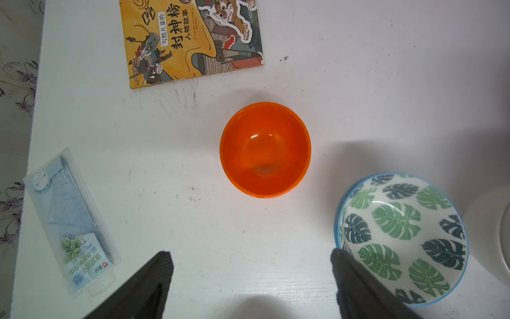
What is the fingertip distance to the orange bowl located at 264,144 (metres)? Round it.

0.18 m.

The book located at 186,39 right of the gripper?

No.

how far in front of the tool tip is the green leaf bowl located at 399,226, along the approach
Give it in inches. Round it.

4 in.

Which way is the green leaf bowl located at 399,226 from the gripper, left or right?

Right.

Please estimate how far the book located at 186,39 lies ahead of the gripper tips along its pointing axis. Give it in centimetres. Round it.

29 cm.

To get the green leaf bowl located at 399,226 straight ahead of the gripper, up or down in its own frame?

Down.

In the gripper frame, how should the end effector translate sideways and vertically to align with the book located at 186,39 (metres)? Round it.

Left by 0.11 m, up by 0.12 m.

